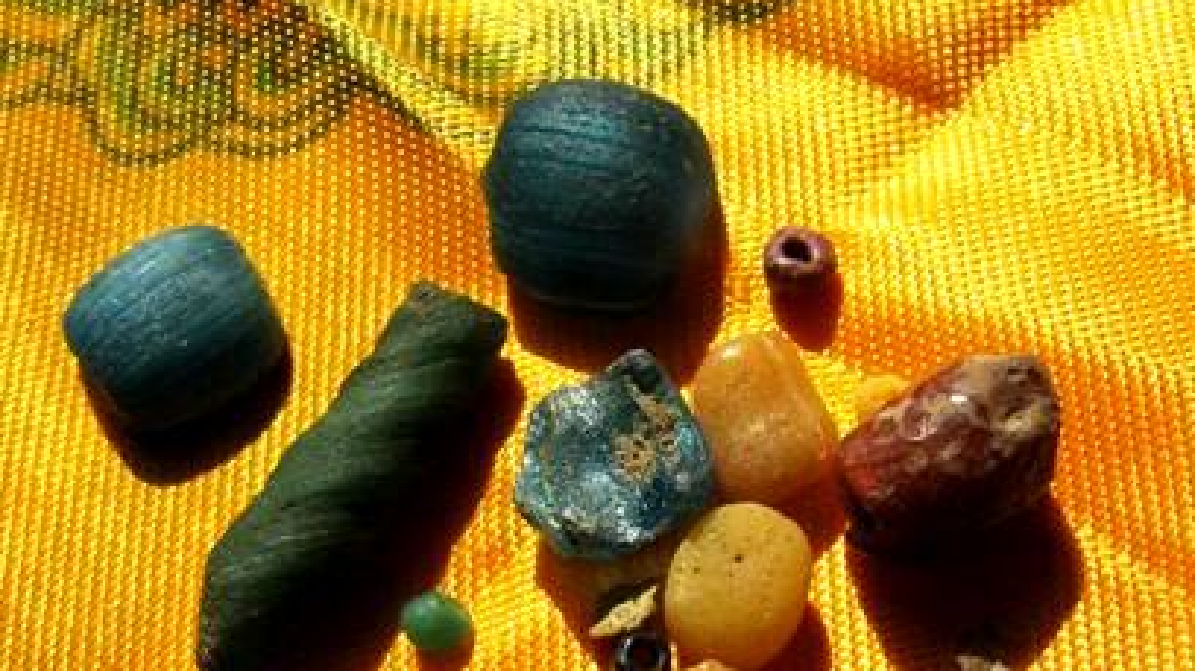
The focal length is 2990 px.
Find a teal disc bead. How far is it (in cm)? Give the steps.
Position in the image: (598, 194)
Edges: (590, 309), (604, 80)
Span in pixels = sqrt((604 - 590)**2 + (309 - 80)**2) = 229 px
True span ~ 1.0 cm
Distance from the camera = focal length * true span / span in pixels = 2990 * 1.0 / 229 = 13.1 cm
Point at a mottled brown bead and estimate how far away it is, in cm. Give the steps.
Position in the image: (953, 455)
Edges: (853, 520), (1052, 388)
Span in pixels = sqrt((1052 - 853)**2 + (520 - 388)**2) = 239 px
True span ~ 1.0 cm
Distance from the camera = focal length * true span / span in pixels = 2990 * 1.0 / 239 = 12.5 cm
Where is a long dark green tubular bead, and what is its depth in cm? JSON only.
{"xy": [347, 484], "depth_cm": 13.5}
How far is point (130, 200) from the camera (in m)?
0.147
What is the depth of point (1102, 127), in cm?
14.2
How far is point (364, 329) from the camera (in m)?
0.143
